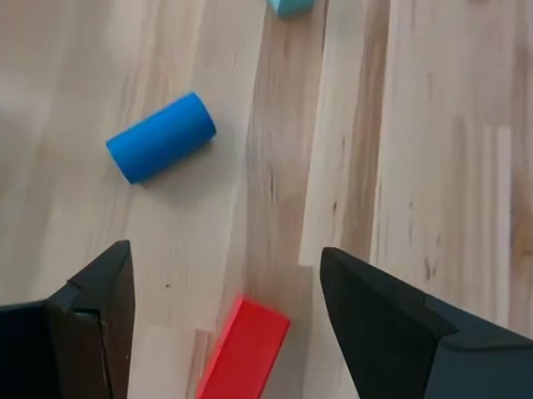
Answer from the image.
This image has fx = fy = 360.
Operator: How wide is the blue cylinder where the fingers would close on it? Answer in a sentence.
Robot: I'd estimate 32mm.
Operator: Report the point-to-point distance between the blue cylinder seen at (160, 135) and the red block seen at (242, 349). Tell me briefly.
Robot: Close to 126mm.
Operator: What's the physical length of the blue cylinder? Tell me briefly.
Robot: 60mm, roughly.
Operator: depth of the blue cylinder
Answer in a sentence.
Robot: The depth is 206mm.
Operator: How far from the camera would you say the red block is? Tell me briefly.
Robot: Maybe 189mm.
